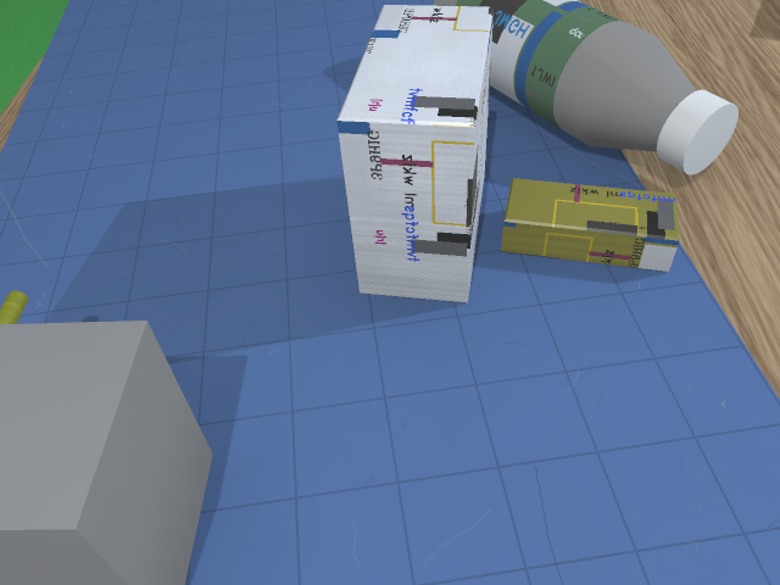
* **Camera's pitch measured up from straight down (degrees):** 43°
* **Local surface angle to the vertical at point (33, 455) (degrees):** 90°
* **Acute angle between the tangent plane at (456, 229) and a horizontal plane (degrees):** 90°
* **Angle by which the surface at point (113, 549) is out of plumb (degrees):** 0°
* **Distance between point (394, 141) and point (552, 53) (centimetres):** 12.2 centimeters
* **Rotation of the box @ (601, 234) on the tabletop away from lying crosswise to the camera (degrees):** 13°
